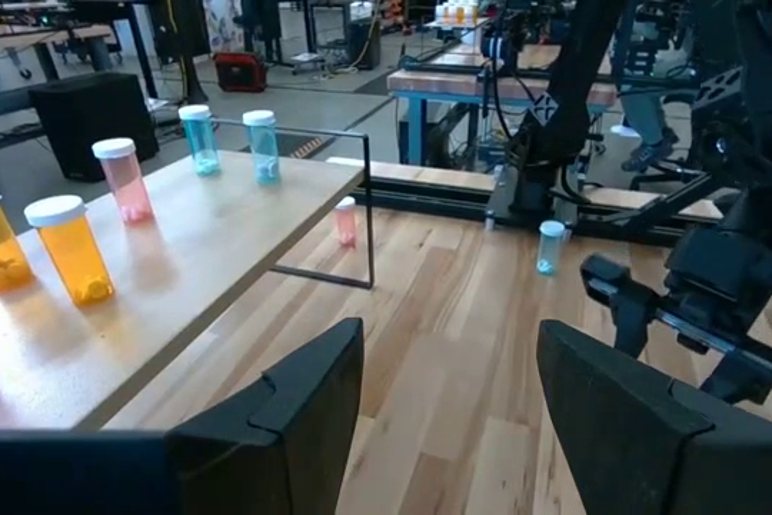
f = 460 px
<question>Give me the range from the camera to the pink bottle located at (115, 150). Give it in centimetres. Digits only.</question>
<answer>33.3</answer>
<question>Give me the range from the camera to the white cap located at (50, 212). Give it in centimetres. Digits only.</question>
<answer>24.4</answer>
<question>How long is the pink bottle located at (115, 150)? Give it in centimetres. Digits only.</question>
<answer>6.4</answer>
